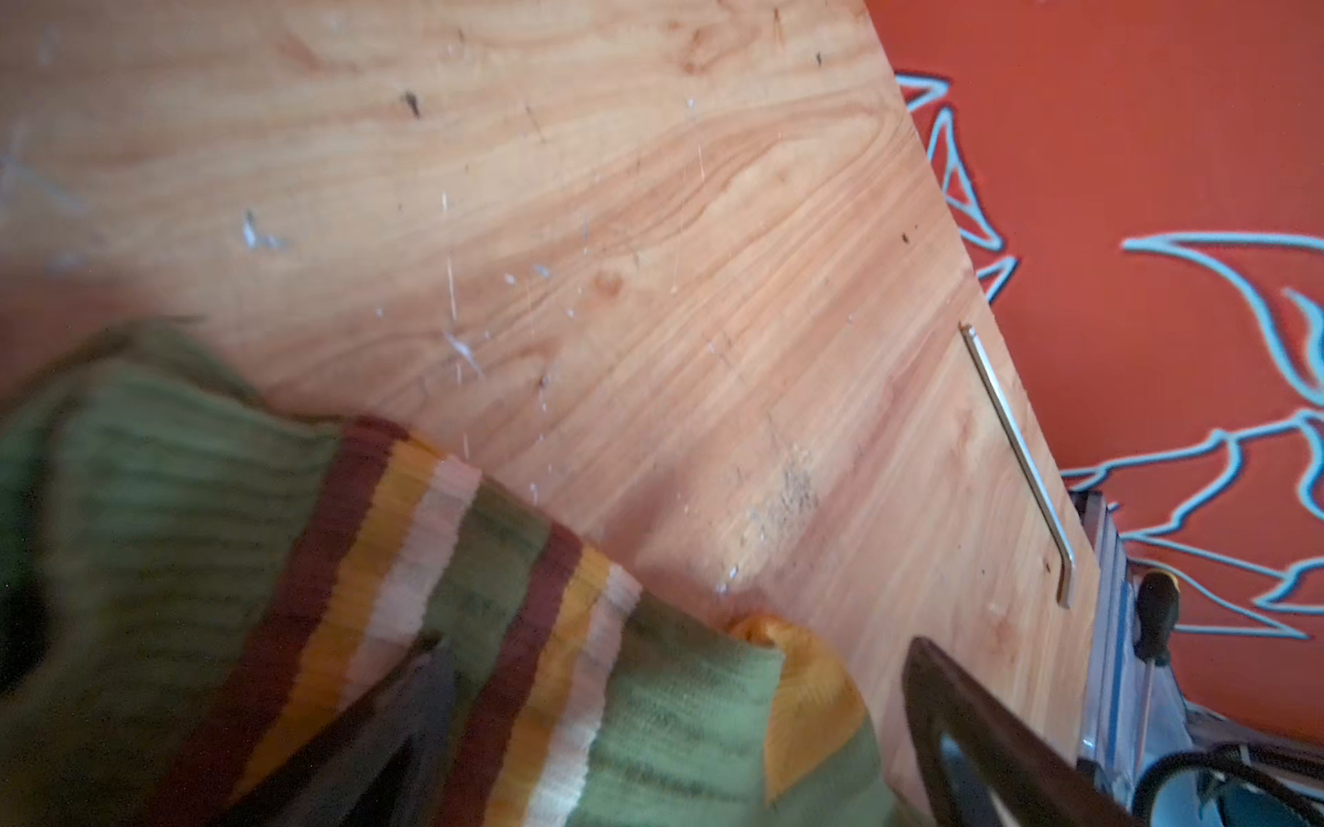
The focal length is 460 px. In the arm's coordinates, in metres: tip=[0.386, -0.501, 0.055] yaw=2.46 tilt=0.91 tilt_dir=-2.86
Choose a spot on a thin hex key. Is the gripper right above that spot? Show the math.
Thin hex key: at (1018, 443)
Spot straight below the gripper: (616, 646)
Offset right in the picture ≈ 0.295 m
Offset up in the picture ≈ 0.071 m
Picture right, in the arm's axes = (cos(yaw), sin(yaw)) = (cos(2.46), sin(2.46)) = (-0.777, 0.630)
Picture up, in the arm's axes = (-sin(yaw), cos(yaw)) = (-0.630, -0.777)
Move = offset right × picture right + offset up × picture up = 0.295 × (-0.777, 0.630) + 0.071 × (-0.630, -0.777) = (-0.274, 0.131) m
New position = tip + move = (0.386, -0.501) + (-0.274, 0.131) = (0.112, -0.370) m
Length of the move = √((-0.274)² + 0.131²) = 0.304 m
Lined up (within 0.02 m)? 0.304 ≥ 0.02, so no
